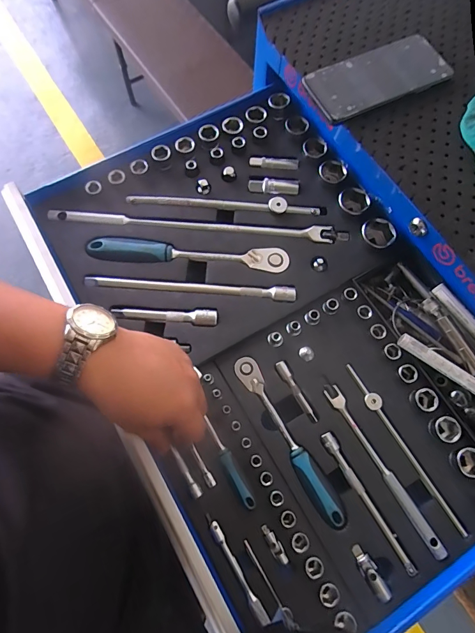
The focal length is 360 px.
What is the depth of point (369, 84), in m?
0.41
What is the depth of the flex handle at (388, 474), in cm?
36.8
